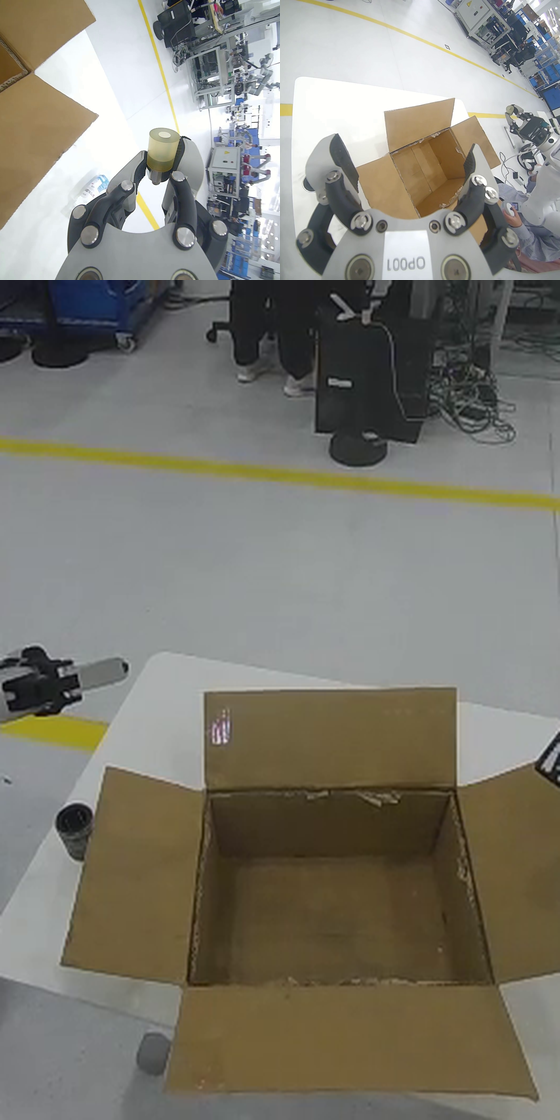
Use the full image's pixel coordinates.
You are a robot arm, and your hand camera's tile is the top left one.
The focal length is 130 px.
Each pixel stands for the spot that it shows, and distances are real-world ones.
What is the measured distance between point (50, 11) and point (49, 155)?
0.655 feet

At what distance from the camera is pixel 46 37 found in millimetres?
172

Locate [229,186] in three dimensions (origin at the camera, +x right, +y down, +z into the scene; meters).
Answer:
(3.205, 1.701, 4.453)

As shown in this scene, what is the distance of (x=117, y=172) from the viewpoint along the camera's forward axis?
51.0cm

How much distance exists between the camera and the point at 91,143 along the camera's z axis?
431 millimetres

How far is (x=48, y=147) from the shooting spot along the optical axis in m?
0.15

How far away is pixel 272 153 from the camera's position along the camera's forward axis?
4.76m

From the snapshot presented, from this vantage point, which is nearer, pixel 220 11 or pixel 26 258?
pixel 26 258

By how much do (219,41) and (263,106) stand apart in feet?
12.45

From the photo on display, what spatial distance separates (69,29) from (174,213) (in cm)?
26.0

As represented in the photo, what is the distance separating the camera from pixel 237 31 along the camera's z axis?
2.35 metres

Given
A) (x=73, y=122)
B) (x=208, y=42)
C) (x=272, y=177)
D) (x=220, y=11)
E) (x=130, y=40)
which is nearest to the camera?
(x=73, y=122)

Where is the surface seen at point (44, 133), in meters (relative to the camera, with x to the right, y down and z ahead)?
(-0.124, -0.008, 0.162)

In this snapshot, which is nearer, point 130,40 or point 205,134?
point 130,40

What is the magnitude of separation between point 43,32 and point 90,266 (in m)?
0.27

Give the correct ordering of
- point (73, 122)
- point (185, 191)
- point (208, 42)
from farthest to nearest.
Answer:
point (208, 42)
point (73, 122)
point (185, 191)

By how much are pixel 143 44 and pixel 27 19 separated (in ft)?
6.40

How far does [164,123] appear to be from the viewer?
2098mm

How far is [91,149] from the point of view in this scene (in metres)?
0.43

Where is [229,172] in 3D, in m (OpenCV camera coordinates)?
(2.785, 1.033, 3.871)

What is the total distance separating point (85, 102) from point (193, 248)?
1.478 feet

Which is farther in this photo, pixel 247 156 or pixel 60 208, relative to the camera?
pixel 247 156

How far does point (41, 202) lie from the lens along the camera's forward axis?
320mm
